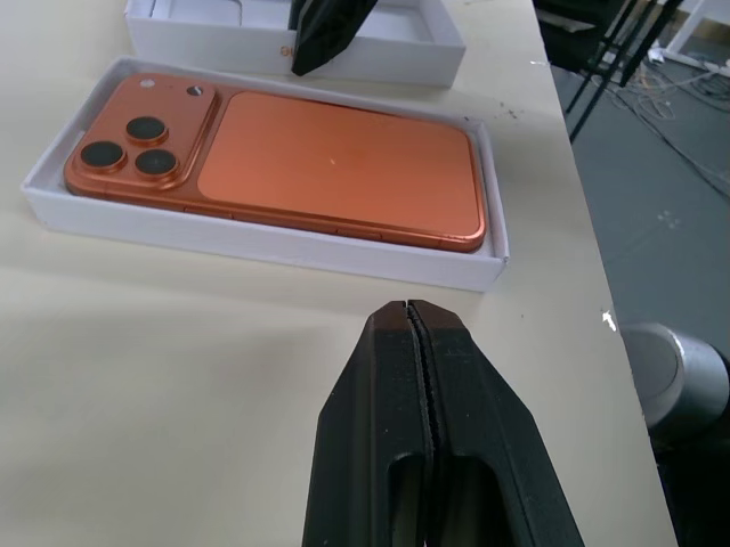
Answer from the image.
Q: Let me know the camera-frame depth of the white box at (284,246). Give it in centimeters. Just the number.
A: 16.5
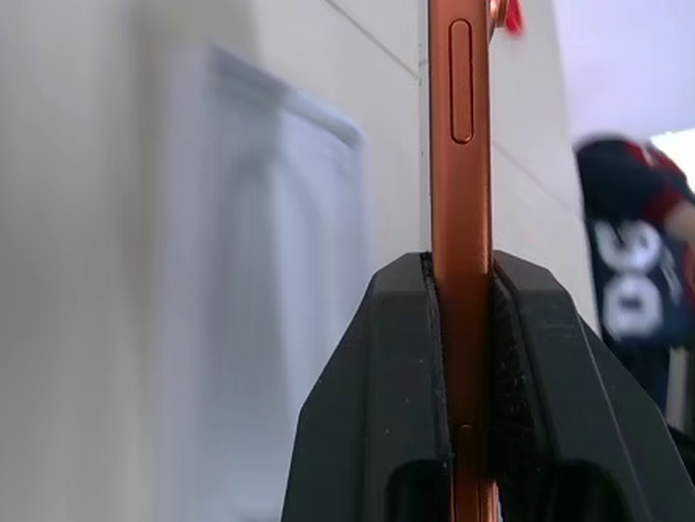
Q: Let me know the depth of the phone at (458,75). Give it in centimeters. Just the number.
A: 8.3
